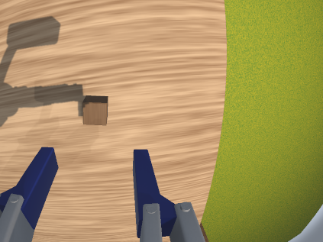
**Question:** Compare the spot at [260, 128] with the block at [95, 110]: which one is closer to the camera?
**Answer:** block at [95, 110]

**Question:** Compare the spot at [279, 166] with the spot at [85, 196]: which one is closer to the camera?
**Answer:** spot at [85, 196]

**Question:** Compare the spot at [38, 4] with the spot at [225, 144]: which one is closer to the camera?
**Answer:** spot at [38, 4]

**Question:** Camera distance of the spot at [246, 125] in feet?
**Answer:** 4.3

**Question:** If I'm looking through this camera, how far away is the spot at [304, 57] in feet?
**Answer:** 3.9

